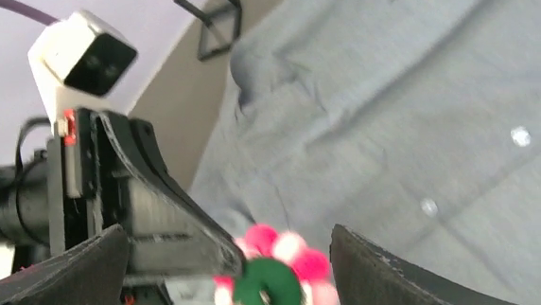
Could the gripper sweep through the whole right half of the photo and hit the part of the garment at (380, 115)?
Yes
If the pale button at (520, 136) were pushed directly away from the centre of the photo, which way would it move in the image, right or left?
Right
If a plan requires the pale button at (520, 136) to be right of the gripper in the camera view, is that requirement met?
Yes
